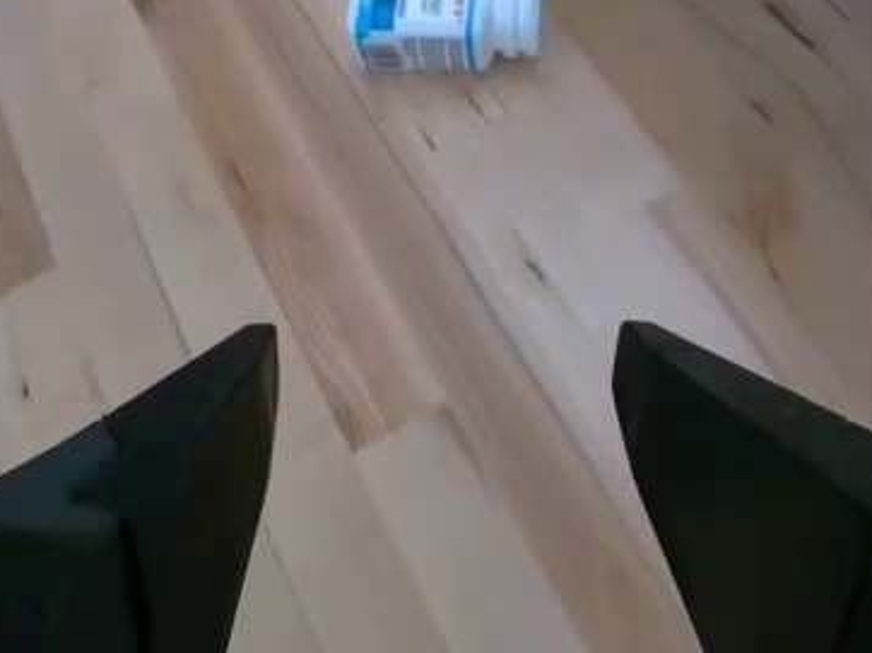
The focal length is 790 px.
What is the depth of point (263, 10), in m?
0.403
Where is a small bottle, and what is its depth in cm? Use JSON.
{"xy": [446, 6], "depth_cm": 33.6}
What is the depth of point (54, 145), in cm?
40.0
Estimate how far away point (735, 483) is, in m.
0.076
